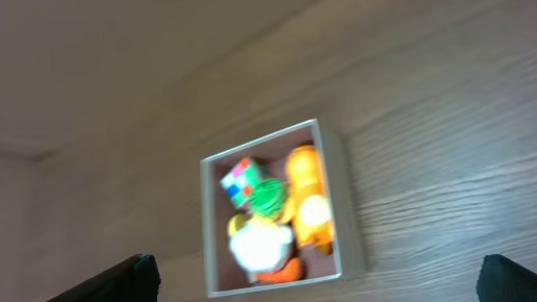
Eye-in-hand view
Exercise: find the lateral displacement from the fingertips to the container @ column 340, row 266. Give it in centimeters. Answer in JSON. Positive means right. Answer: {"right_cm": 2.9}
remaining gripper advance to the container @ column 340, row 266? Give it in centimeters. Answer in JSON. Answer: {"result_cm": 21.3}
